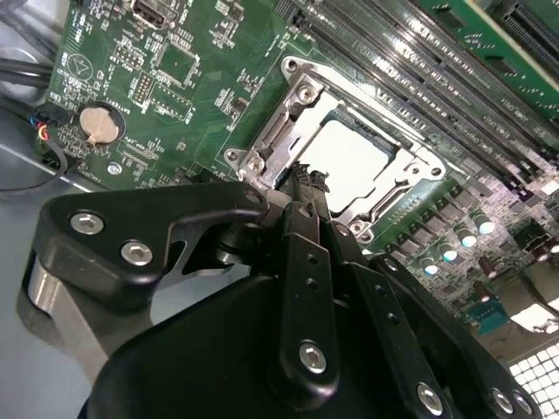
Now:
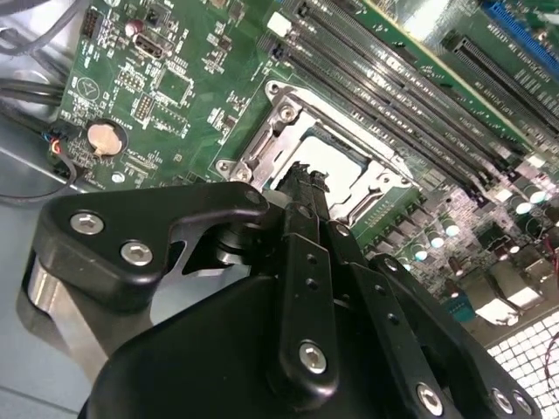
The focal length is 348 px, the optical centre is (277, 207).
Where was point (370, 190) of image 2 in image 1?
[397, 183]
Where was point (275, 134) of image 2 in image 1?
[292, 118]
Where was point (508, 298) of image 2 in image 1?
[549, 302]
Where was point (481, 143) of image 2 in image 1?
[525, 128]
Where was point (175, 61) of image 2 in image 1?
[179, 34]
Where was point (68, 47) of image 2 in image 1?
[57, 20]
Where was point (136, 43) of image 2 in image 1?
[135, 10]
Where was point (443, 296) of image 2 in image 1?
[470, 300]
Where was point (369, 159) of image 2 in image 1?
[397, 147]
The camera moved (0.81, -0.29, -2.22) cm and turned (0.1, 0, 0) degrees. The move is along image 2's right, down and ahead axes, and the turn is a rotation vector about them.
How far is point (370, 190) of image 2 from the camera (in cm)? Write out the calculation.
Match in image 1: (397, 183)
Lens distortion: small
Without the rotation = (397, 183) rotated by (-0.1, 0, 0) degrees = (397, 184)
Shift in x = 397 − 370 = 27 px
Pixels from centre = 397 − 277 = 120 px
Depth = (focal length × move right − pixels from centre × move ahead) ÷ shift = (348 × 0.81 − 120 × (-2.22)) ÷ 27 = (281.88 − (-266.4)) ÷ 27 = 548.28 ÷ 27 = 20.3 cm
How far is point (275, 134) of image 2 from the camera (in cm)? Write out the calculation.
Match in image 1: (292, 118)
Lens distortion: small
Without the rotation = (292, 118) rotated by (-0.1, 0, 0) degrees = (292, 119)
Shift in x = 292 − 275 = 17 px
Pixels from centre = 292 − 277 = 15 px
Depth = (focal length × move right − pixels from centre × move ahead) ÷ shift = (348 × 0.81 − 15 × (-2.22)) ÷ 17 = (281.88 − (-33.3)) ÷ 17 = 315.18 ÷ 17 = 18.5 cm
